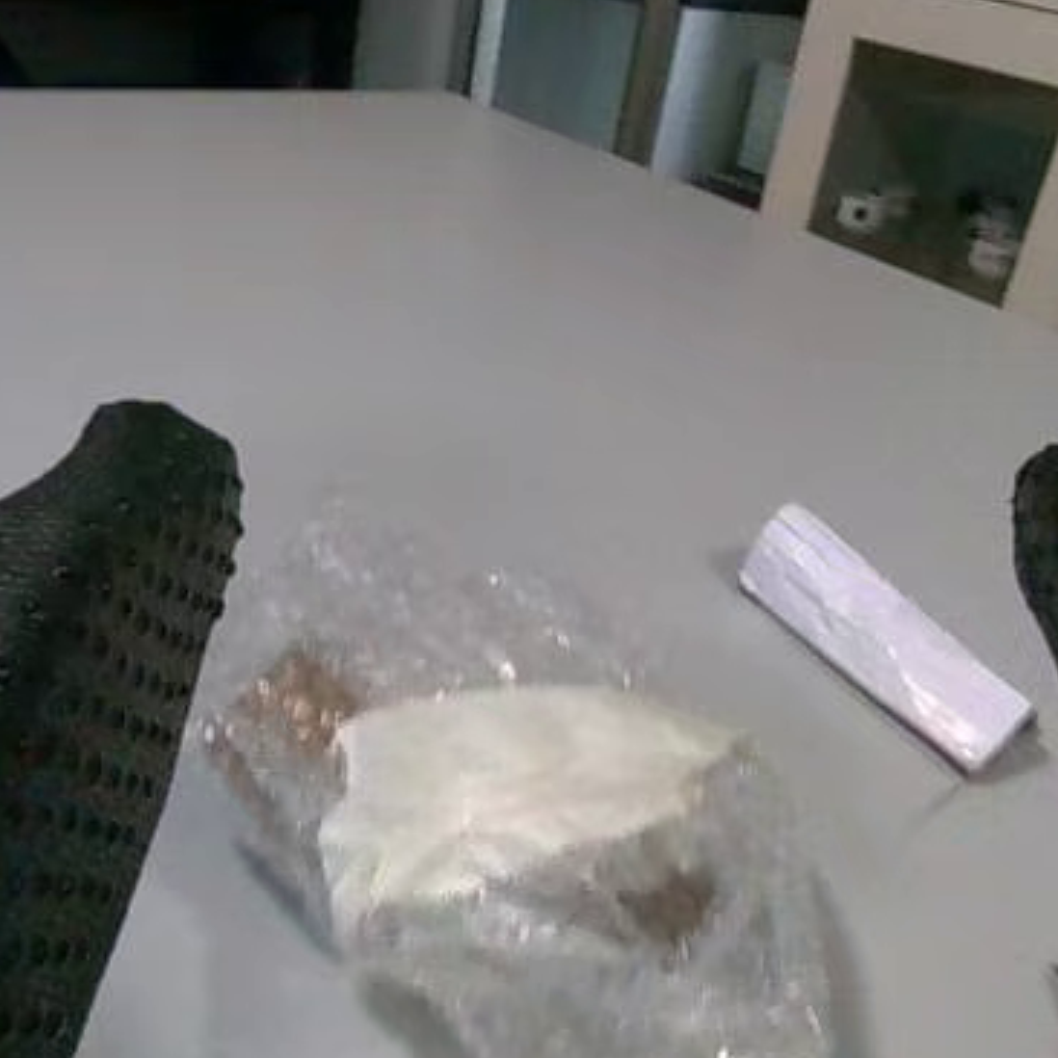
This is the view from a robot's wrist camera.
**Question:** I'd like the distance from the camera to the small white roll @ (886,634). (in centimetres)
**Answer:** About 33.7 centimetres.

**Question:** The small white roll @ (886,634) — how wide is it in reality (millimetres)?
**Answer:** About 30 millimetres.

